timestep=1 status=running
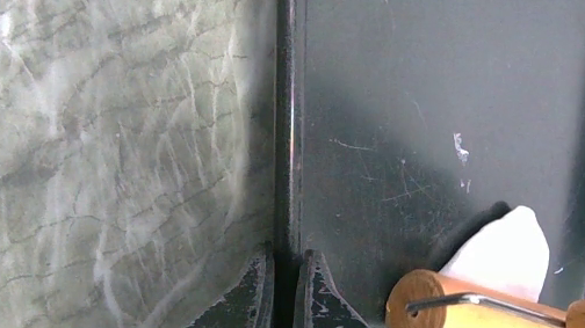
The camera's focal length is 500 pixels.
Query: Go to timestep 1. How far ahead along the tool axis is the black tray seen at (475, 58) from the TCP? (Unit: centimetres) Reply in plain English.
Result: Around 8.4 cm to go.
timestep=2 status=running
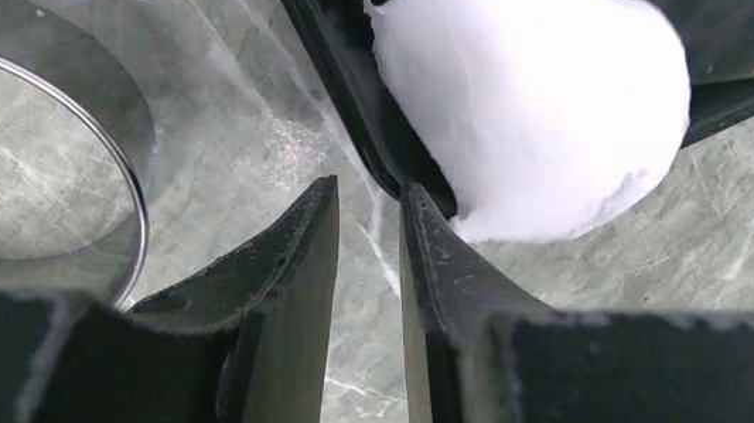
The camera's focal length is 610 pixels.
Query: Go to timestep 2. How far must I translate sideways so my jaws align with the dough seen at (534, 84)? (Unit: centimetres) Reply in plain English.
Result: 3.6 cm to the right or so.
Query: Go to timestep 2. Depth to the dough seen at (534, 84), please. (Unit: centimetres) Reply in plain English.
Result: That's 13.2 cm.
